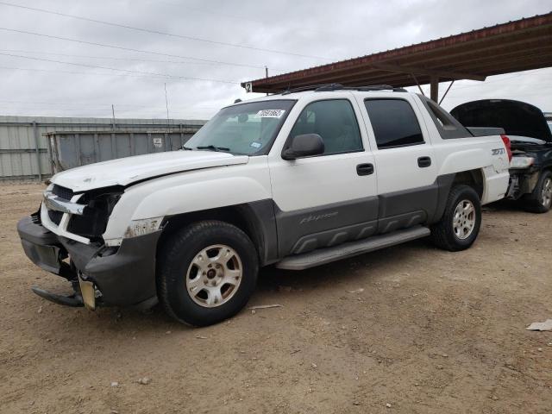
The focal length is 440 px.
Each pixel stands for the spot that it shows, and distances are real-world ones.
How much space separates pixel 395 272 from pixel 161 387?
2782 millimetres

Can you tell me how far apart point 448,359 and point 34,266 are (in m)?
4.45

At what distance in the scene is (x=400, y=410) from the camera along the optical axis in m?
2.39

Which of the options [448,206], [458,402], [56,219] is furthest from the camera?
[448,206]

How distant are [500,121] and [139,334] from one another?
8.06 meters

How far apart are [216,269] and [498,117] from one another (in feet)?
24.4

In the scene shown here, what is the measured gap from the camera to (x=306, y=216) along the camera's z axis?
3.83m

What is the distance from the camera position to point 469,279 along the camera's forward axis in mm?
4395

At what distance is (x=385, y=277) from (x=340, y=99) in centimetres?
183

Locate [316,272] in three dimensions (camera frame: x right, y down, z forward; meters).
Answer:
(0.42, 0.69, 4.66)

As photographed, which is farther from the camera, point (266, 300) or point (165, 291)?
point (266, 300)

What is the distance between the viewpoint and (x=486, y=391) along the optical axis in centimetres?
254

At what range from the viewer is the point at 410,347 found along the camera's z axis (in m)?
3.06

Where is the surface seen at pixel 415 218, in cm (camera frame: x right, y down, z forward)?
(150, 13, 475)

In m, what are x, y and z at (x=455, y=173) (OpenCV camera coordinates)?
(2.09, -0.39, 5.13)

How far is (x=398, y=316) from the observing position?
3.54 metres

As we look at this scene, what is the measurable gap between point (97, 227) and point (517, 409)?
9.19 ft

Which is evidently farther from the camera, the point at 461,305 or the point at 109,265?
the point at 461,305

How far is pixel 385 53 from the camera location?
1120 cm

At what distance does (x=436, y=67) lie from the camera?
12.5 m

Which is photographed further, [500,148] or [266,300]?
[500,148]

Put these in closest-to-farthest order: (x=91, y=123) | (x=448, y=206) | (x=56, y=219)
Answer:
(x=56, y=219), (x=448, y=206), (x=91, y=123)

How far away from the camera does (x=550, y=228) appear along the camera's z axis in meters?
6.72
